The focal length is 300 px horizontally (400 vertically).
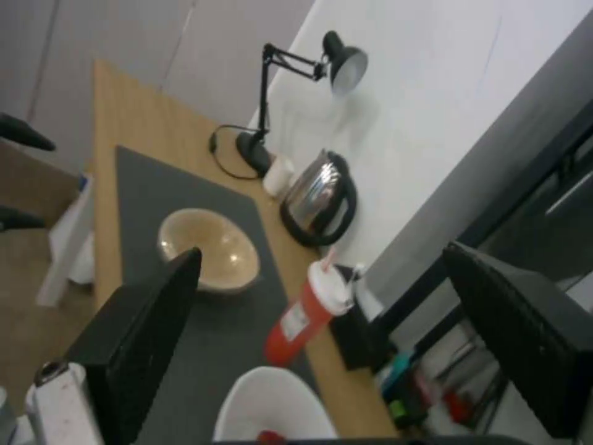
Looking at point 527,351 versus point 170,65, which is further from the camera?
point 170,65

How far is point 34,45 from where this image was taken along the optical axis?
1.193 metres

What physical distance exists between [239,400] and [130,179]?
1.365 ft

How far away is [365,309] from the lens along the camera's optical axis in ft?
2.651

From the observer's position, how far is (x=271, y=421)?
1.681 ft

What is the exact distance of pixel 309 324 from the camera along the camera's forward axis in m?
0.554

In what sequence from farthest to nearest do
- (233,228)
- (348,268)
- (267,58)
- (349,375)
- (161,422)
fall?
(267,58)
(348,268)
(349,375)
(233,228)
(161,422)

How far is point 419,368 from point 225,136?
1.028 metres

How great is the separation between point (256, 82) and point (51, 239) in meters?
1.005

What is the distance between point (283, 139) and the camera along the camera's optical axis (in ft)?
4.130

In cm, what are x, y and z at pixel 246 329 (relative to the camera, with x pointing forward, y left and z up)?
(62.2, 10.5, -16.3)

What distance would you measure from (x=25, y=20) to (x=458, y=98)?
154.7cm

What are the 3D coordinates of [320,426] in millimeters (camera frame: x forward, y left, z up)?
(502, -39, -254)

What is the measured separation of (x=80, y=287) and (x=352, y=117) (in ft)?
3.981

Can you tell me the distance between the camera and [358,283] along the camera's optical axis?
2.724ft

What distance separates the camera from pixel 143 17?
1197mm

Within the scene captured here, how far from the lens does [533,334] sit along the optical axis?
0.080m

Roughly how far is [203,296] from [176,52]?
1008 mm

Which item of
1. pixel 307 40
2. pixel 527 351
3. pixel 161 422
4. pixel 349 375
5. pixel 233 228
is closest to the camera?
pixel 527 351

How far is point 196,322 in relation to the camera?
21.63 inches

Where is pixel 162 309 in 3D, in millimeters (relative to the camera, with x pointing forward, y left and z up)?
(91, 41, -20)

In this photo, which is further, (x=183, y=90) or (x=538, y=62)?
(x=183, y=90)
